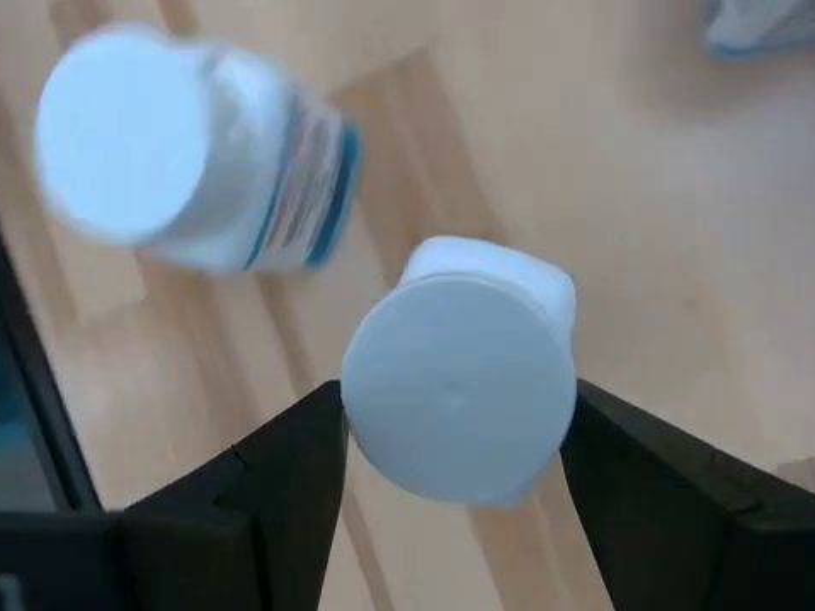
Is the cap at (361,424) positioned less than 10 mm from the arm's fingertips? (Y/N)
N
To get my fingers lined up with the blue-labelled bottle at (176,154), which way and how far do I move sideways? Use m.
0.053 m to the left, approximately.
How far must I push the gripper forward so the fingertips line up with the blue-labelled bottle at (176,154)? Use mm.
9 mm ahead.
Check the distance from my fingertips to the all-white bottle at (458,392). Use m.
0.021 m in a straight line.
